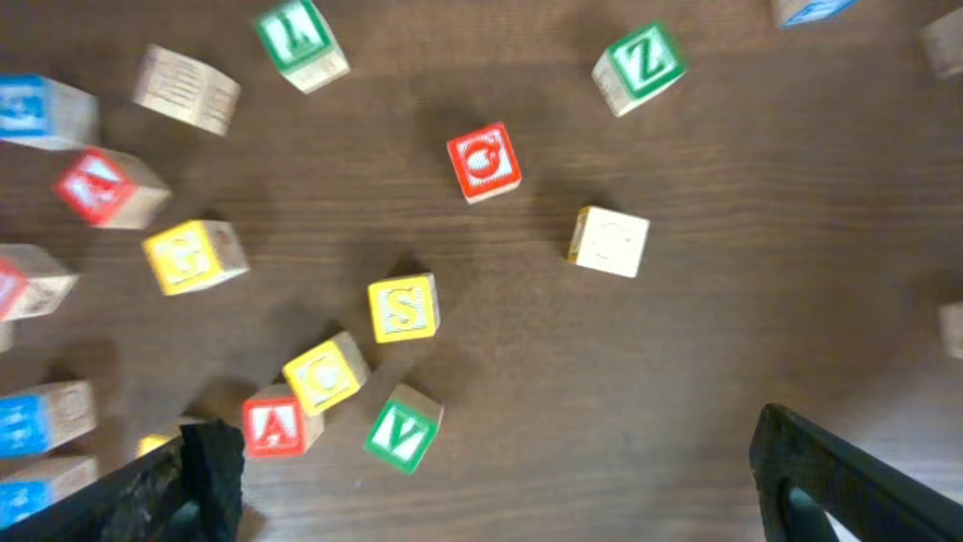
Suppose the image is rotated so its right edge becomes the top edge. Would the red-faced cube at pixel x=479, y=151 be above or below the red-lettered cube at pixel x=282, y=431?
above

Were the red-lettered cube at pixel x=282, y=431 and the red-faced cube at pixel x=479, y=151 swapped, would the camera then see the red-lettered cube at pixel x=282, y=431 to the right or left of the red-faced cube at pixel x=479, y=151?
right

